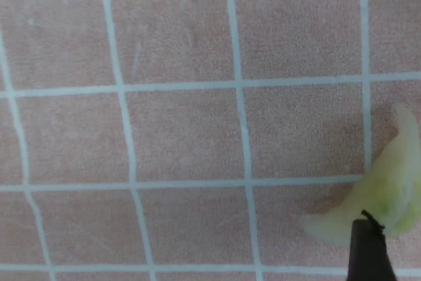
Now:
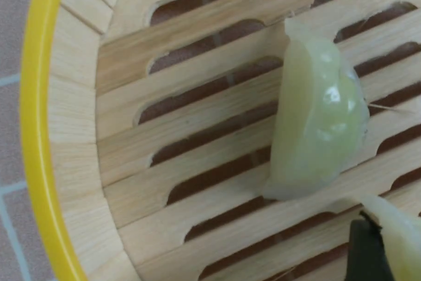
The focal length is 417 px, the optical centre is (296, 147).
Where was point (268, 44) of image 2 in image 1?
moved
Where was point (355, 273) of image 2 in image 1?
on the gripper
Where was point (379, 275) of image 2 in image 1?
on the gripper
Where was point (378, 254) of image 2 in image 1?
on the gripper
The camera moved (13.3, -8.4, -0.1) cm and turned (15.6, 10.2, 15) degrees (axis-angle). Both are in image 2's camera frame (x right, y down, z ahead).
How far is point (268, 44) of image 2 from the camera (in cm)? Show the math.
In image 1: it moved, so can't triangulate
Depth ≈ 14.9 cm
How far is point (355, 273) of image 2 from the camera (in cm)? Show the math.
In image 1: it moves with the camera, so can't triangulate
Depth ≈ 9.1 cm
